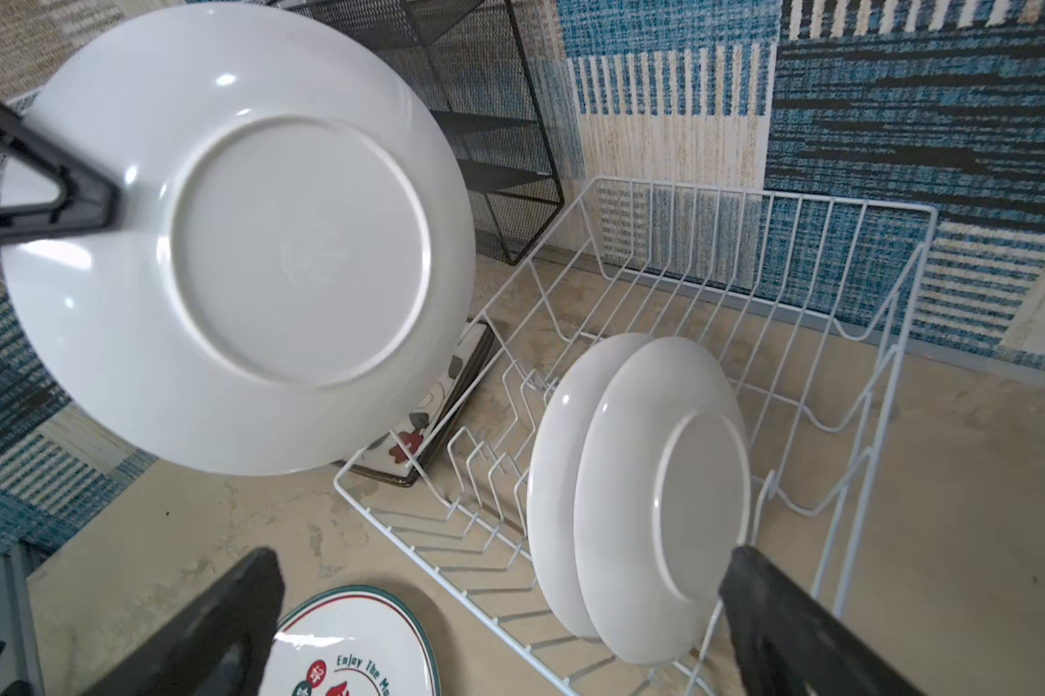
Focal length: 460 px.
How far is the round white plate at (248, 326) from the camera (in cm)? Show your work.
True size ≈ 19.2 cm
Edge pixels: (202, 468), (282, 11)
Apparent size = √((282 - 202)² + (468 - 11)²) = 464 px
Distance from the camera = focal length × true size / apparent size = 460 × 19.2 / 464 = 19.0 cm
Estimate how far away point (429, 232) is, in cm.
23.0
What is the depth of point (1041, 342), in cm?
40.0
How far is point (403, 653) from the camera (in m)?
0.372
